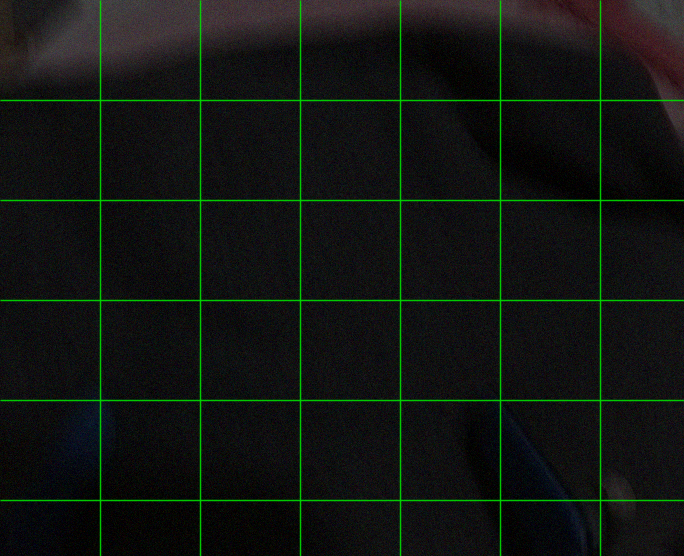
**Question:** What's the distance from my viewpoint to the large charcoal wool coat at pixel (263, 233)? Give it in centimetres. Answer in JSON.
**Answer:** {"estimate_cm": 12.4}

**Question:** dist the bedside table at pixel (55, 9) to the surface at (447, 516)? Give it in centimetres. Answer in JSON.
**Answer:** {"estimate_cm": 161.8}

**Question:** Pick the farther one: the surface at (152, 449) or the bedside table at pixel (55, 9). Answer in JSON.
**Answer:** {"estimate": "bedside table at pixel (55, 9)"}

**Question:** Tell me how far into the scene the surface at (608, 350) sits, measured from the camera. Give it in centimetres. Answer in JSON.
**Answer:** {"estimate_cm": 12.5}

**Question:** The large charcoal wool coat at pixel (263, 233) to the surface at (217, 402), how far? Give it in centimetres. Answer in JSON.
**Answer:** {"estimate_cm": 4.9}

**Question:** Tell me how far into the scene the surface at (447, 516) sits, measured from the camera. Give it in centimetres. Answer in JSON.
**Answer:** {"estimate_cm": 8.9}

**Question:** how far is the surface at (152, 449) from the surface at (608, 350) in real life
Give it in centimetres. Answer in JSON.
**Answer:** {"estimate_cm": 13.5}

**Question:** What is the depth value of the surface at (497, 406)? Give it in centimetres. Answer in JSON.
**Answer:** {"estimate_cm": 9.9}

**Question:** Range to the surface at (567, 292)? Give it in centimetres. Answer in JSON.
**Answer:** {"estimate_cm": 13.8}

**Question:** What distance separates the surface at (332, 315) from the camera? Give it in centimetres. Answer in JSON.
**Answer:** {"estimate_cm": 11.7}

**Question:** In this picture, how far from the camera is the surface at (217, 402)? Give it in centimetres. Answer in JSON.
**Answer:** {"estimate_cm": 9.9}

